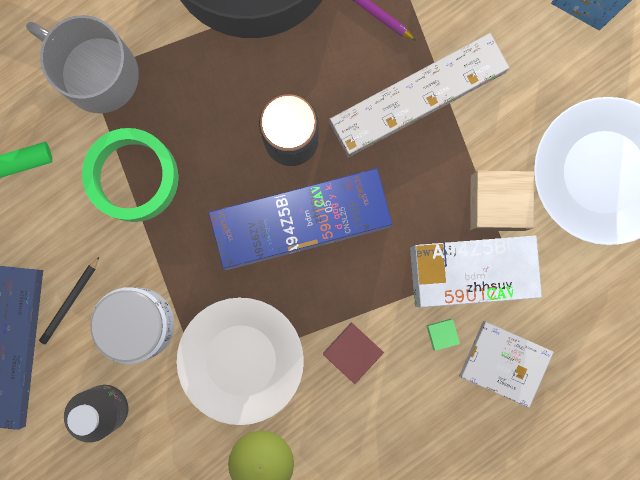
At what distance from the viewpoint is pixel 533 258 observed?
4.414 ft

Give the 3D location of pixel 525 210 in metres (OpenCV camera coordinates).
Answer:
(0.222, -0.032, 1.366)

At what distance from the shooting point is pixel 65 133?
1431mm

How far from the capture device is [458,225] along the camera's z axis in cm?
142.7

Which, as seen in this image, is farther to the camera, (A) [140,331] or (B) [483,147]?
(B) [483,147]

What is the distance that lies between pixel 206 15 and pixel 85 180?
222 mm

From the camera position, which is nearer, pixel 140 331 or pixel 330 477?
pixel 140 331

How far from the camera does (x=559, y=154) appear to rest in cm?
142.2

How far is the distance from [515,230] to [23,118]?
0.568 meters

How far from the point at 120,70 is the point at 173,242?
211mm

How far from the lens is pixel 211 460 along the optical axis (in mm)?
1415

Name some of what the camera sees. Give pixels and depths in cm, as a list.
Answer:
- box (300, 219): 135.4 cm
- bottle (95, 413): 128.6 cm

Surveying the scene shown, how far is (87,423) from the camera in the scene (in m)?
1.284

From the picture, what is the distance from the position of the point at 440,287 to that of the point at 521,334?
0.137 m

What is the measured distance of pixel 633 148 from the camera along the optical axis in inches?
56.18

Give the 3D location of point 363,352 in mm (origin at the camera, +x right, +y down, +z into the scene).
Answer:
(47, 122, 1374)

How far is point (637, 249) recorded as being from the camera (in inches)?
56.14
